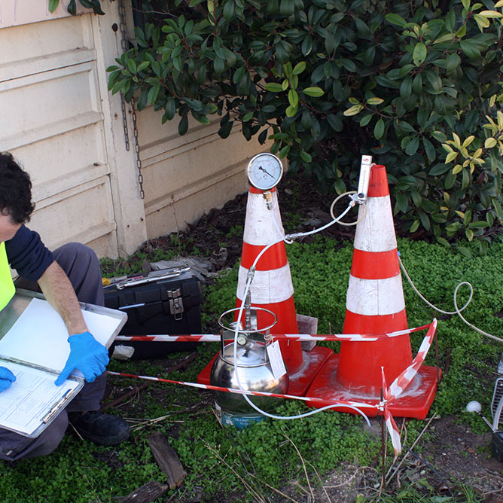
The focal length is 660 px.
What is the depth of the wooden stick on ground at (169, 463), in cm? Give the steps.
Endpoints: (152, 432), (180, 484)
Actual span ≈ 27.2 cm
Apparent span = √((180 − 152)² + (484 − 432)²) = 59 px
Distance = focal length × actual span ÷ apparent span = 660 × 27.2 ÷ 59 = 304.3 cm
